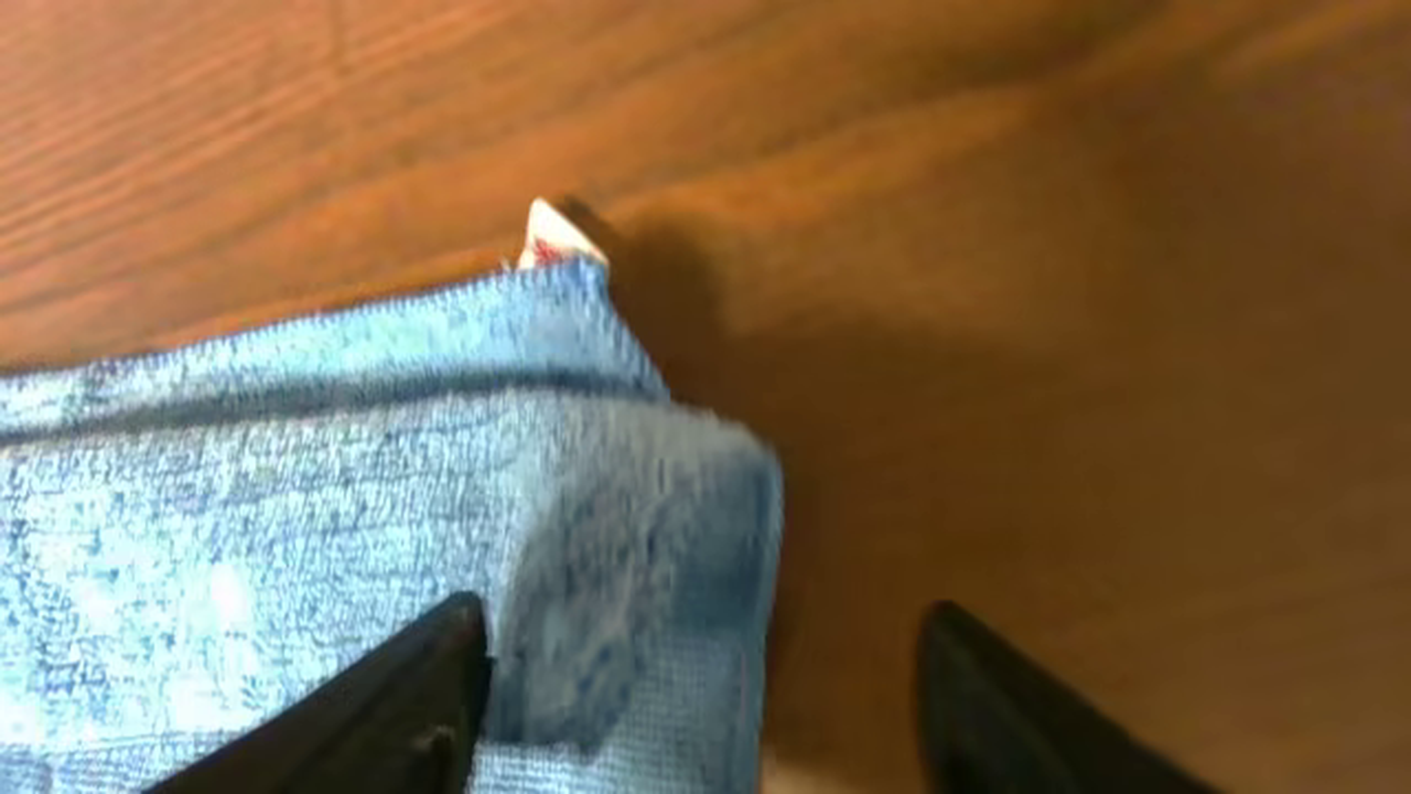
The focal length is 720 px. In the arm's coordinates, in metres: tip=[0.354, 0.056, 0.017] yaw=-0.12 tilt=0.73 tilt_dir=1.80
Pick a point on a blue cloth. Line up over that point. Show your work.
Blue cloth: at (276, 481)
Spot straight below the gripper: (719, 649)
Gap right in the picture ≈ -0.080 m
Gap up in the picture ≈ 0.026 m
Picture right, in the arm's axes = (cos(yaw), sin(yaw)) = (cos(-0.12), sin(-0.12)) = (0.993, -0.120)
Picture up, in the arm's axes = (-sin(yaw), cos(yaw)) = (0.120, 0.993)
Move = gap right × picture right + gap up × picture up = -0.080 × (0.993, -0.120) + 0.026 × (0.120, 0.993) = (-0.076, 0.035) m
New position = tip + move = (0.354, 0.056) + (-0.076, 0.035) = (0.278, 0.091) m
Distance to move = √((-0.076)² + 0.035²) = 0.084 m
Lined up before the move (within 0.02 m)? 0.084 ≥ 0.02, so no
